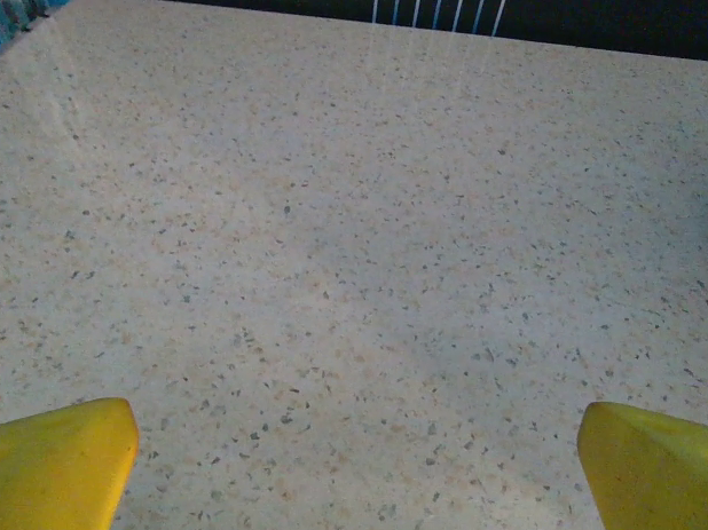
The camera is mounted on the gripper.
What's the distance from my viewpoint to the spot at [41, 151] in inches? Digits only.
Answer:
9.6
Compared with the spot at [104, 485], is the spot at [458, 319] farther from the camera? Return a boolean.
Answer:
true
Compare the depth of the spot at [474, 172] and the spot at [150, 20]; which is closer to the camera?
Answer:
spot at [474, 172]
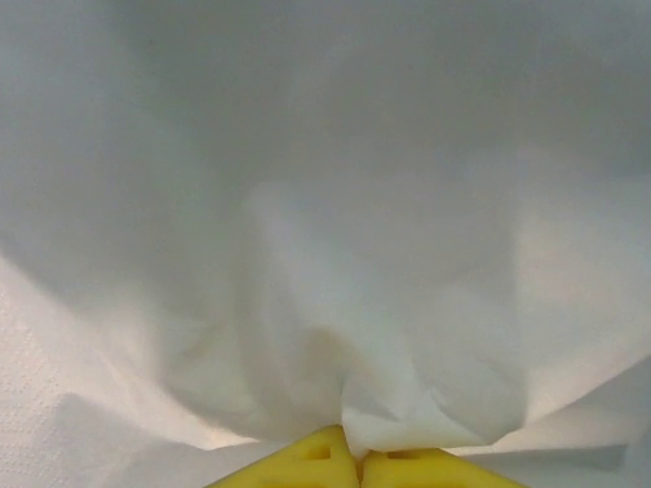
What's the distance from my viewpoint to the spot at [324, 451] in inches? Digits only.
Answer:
3.1
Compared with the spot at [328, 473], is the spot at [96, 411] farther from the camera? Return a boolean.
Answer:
true
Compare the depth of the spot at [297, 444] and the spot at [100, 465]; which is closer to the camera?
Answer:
spot at [297, 444]
